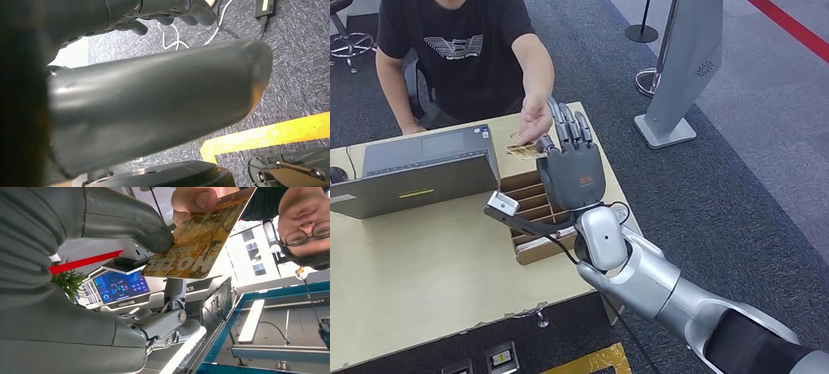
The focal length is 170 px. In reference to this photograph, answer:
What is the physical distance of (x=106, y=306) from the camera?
252.86 inches

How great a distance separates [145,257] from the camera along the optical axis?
1.422 meters
